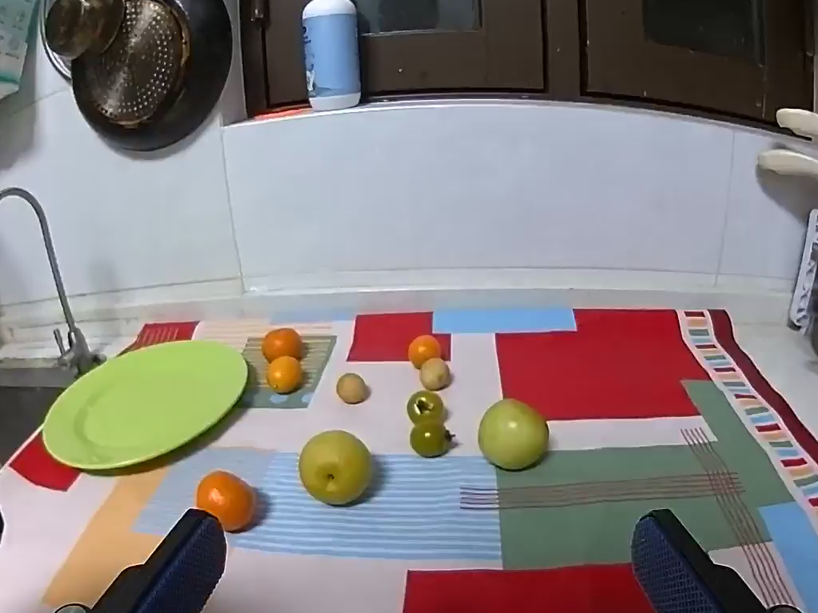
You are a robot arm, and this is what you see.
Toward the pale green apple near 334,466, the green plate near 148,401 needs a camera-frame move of 9 inches right, 1 inch down and 5 inches back.
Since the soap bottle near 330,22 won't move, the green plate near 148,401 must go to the right in the image to meet it.
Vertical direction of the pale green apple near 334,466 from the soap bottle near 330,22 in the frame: down
